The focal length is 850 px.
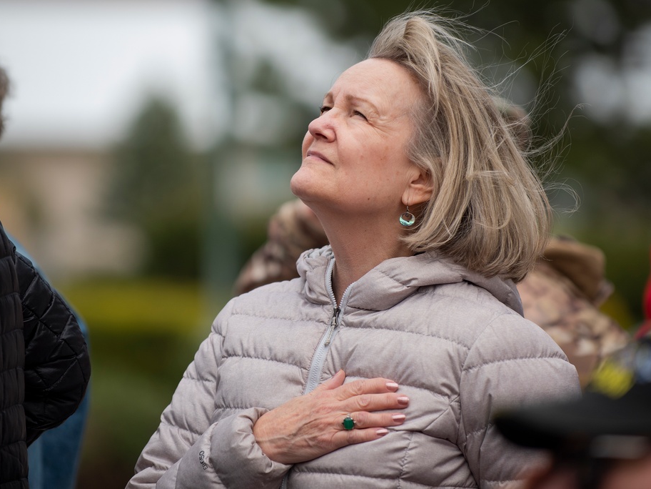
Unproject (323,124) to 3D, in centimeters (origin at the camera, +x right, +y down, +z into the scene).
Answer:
(-1, -35, 247)

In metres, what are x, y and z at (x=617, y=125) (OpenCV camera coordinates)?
(4.42, -1.80, 12.81)

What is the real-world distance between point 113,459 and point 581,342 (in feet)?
18.3

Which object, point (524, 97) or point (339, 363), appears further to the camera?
point (524, 97)

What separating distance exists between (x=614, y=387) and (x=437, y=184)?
52.4 inches

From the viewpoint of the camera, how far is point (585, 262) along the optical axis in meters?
3.42

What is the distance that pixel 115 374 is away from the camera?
8575 mm

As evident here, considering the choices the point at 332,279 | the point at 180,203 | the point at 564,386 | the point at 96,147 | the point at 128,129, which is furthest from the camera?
the point at 96,147

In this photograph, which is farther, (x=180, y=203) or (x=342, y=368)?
(x=180, y=203)

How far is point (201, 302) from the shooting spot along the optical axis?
1519 centimetres

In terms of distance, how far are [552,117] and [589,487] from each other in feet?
37.1

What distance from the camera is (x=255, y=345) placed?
8.01 feet

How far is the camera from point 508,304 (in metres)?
2.45

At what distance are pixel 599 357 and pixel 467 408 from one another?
3.99 feet

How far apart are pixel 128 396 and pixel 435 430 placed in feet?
20.5

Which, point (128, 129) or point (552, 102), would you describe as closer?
point (552, 102)

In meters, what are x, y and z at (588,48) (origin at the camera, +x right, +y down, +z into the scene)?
(3.96, -2.94, 12.73)

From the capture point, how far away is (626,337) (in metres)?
3.30

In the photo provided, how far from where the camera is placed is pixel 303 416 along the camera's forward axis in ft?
7.22

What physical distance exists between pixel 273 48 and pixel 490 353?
34.1 feet

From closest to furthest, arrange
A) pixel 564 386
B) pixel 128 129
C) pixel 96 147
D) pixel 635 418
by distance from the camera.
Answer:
1. pixel 635 418
2. pixel 564 386
3. pixel 128 129
4. pixel 96 147

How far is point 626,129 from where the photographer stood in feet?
42.1

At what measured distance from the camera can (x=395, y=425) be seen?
2146mm
